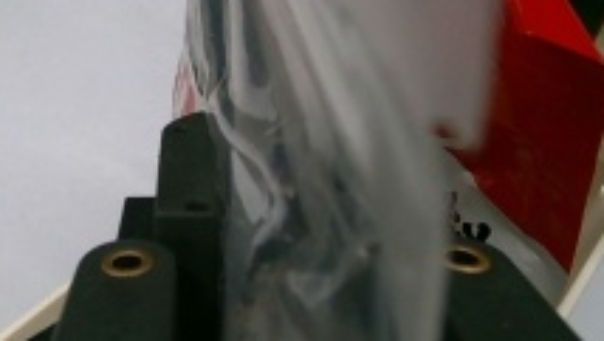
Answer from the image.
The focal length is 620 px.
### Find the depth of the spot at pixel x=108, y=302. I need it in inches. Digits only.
2.6

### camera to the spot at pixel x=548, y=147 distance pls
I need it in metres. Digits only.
0.145

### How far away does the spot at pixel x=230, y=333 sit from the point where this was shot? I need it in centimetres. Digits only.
9.0

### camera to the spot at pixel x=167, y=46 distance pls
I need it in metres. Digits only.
0.417

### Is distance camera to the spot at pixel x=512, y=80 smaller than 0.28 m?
Yes.

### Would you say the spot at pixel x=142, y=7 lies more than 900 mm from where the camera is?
No.

